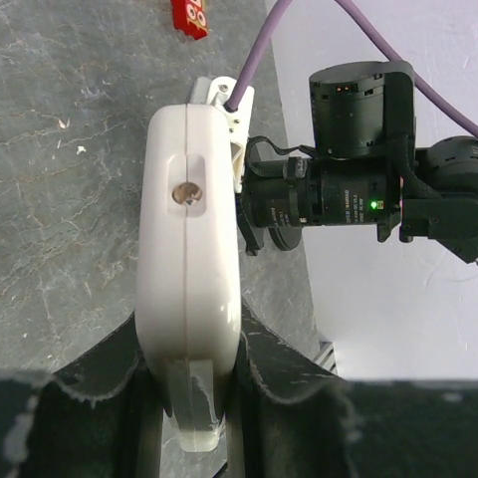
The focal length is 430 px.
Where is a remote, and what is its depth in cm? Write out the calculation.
Position in the image: (188, 239)
Opposite edges: (138, 260), (238, 266)
Apparent size = sqrt((238 - 138)**2 + (266 - 260)**2) = 100 px
Actual size ~ 1.7 cm
Depth = focal length * actual size / apparent size = 430 * 1.7 / 100 = 7.3 cm
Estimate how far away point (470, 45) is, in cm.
66.7
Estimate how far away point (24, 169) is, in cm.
30.8
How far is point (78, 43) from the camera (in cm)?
36.7
